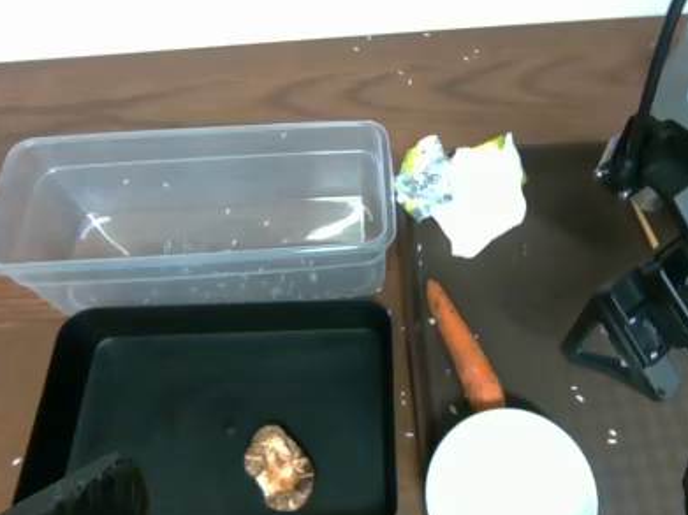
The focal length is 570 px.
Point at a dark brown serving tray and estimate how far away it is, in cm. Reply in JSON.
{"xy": [521, 289], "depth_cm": 52.6}
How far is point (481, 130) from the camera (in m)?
0.625
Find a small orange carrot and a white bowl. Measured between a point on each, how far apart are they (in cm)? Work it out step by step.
Small orange carrot: pixel (481, 385), depth ≈ 45.6 cm
White bowl: pixel (505, 447), depth ≈ 43.0 cm
Offset across the image ≈ 4.5 cm
Depth offset = 45.6 - 43.0 = 2.6 cm
Total distance = √(offset across the image² + depth offset²) = √(4.5² + 2.6²) = 5.2 cm
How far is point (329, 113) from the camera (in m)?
0.633
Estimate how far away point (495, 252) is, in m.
0.545
